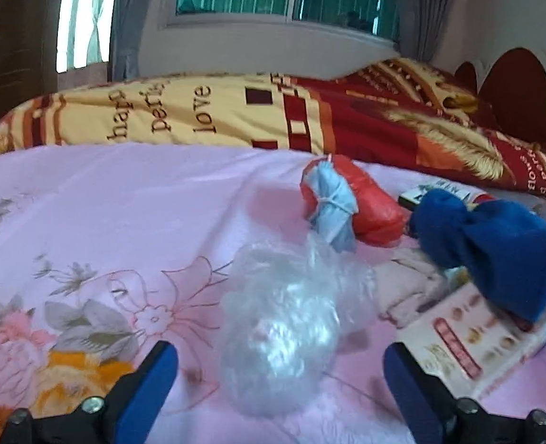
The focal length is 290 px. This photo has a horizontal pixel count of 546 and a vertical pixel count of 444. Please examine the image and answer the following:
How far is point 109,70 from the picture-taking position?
162.3 cm

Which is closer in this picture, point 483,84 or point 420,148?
point 420,148

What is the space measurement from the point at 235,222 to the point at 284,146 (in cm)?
27.3

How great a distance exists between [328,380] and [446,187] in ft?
0.957

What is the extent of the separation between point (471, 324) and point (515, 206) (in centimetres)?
7.0

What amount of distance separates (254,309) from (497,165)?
25.65 inches

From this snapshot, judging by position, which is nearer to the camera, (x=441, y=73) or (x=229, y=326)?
(x=229, y=326)

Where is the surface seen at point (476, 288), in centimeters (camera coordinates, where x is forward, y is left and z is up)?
(12.2, -10.7, -3.1)

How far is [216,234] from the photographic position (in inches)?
9.55

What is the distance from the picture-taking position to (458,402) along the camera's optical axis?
0.061 metres

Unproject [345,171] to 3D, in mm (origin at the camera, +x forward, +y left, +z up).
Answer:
(259, -66, 47)

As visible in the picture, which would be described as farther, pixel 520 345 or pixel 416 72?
pixel 416 72

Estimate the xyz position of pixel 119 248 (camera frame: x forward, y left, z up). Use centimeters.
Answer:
(21.2, 12.4, -1.8)

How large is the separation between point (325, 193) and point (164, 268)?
132mm

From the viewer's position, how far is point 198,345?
0.145 metres

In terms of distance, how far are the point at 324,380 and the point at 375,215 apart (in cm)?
15.5

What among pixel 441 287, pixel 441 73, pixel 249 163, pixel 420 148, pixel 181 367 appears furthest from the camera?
pixel 441 73

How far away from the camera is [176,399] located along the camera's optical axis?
0.373ft

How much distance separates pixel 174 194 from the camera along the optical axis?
0.302 m

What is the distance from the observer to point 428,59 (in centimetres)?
159.4

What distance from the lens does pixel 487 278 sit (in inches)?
4.43

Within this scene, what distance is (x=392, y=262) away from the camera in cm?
18.7

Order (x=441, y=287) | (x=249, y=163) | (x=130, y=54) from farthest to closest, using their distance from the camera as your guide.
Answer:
1. (x=130, y=54)
2. (x=249, y=163)
3. (x=441, y=287)
